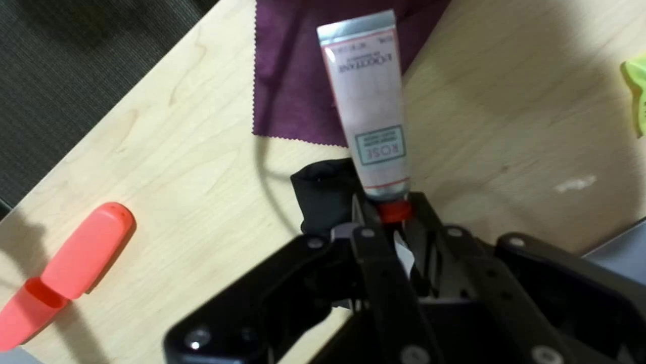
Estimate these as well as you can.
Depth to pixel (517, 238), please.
roughly 12.3 cm
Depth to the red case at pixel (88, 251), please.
roughly 32.6 cm
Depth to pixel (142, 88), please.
roughly 30.1 cm
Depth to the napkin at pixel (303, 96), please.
roughly 29.2 cm
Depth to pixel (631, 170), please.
roughly 29.5 cm
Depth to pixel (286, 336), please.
roughly 10.5 cm
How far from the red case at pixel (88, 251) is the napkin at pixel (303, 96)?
roughly 23.1 cm
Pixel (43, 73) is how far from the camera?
roughly 113.2 cm
